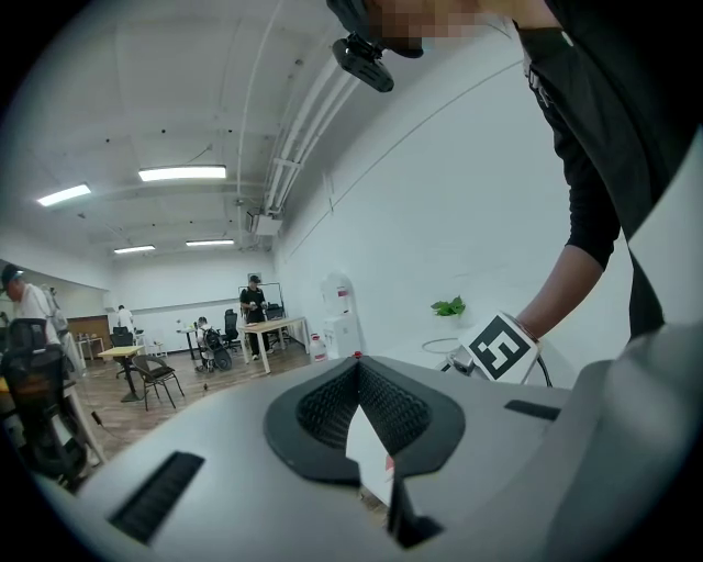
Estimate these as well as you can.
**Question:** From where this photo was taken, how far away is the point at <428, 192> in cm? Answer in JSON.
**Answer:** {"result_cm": 101}

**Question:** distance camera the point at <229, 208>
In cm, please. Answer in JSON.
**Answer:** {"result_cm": 319}

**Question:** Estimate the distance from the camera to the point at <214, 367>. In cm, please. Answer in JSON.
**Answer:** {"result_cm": 253}

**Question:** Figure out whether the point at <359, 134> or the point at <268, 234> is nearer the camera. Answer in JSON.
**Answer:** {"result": "point at <359, 134>"}

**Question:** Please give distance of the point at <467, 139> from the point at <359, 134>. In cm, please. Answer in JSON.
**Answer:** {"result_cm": 122}

